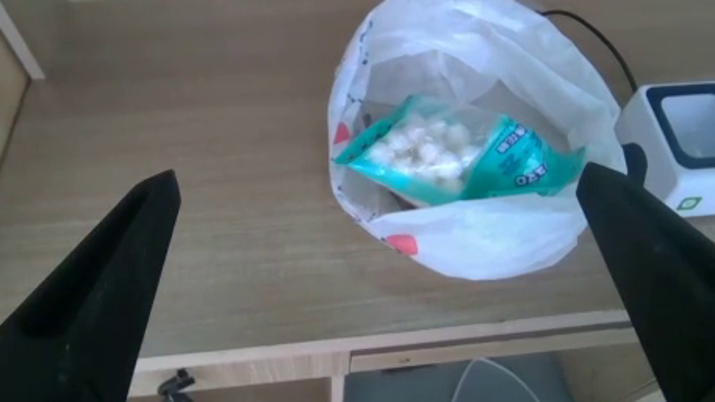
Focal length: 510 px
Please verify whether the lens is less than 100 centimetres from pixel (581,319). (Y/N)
Y
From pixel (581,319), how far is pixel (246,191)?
~30.9 centimetres
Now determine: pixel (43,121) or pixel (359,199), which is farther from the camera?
pixel (43,121)
